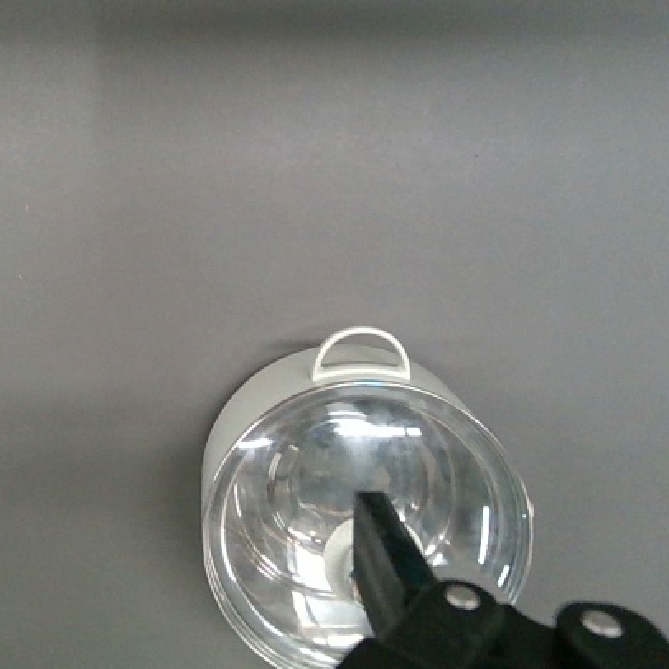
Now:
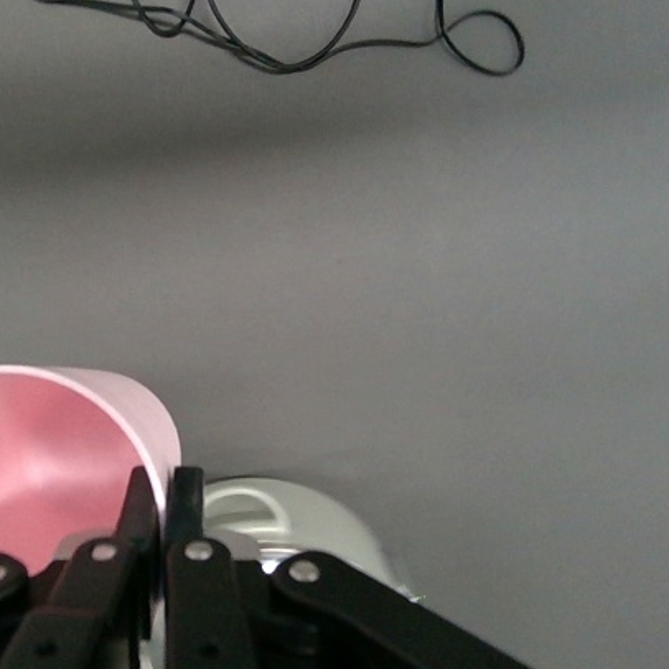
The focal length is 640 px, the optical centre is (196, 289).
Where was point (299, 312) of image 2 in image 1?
[429, 198]
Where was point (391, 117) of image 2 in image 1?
[549, 21]
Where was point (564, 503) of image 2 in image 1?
[656, 424]
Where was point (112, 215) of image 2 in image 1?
[267, 79]
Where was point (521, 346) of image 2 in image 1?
[639, 264]
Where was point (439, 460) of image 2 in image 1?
[540, 362]
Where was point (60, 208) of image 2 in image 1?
[219, 66]
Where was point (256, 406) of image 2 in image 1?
[374, 283]
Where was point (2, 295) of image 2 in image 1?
[152, 142]
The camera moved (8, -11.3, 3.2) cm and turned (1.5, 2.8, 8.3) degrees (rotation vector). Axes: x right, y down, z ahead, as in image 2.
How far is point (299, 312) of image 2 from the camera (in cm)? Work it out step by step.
Same point in image 1: (429, 198)
Lens distortion: small
With the camera's turn undone = (429, 198) rotated by (-1.5, -2.8, -8.3) degrees = (379, 187)
Parallax in y = 187 - 312 = -125 px
Pixels from centre = 187 - 289 = -102 px
Depth = (focal length × move down - pixels from centre × move ahead) / parallax = (640 × (-11.3) - (-102) × 3.2) / (-125) = (-7232 - (-326.4)) / (-125) = -6905.6 / (-125) = 55.2 cm
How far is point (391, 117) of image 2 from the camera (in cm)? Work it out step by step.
Same point in image 1: (549, 21)
Lens distortion: small
With the camera's turn undone = (549, 21) rotated by (-1.5, -2.8, -8.3) degrees = (466, 2)
Parallax in y = 2 - 117 = -115 px
Pixels from centre = 2 - 289 = -287 px
Depth = (focal length × move down - pixels from centre × move ahead) / parallax = (640 × (-11.3) - (-287) × 3.2) / (-115) = (-7232 - (-918.4)) / (-115) = -6313.6 / (-115) = 54.9 cm
